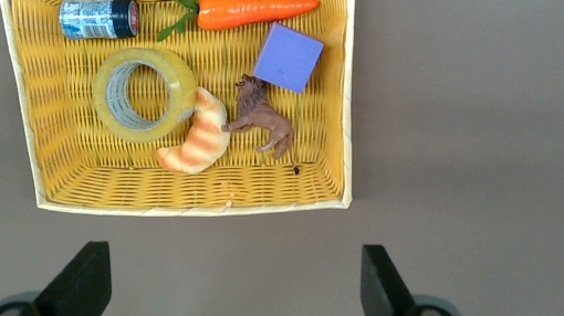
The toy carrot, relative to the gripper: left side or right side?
Left.
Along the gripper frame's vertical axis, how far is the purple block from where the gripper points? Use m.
Up 0.071 metres.
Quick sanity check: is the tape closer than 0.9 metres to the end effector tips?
Yes.
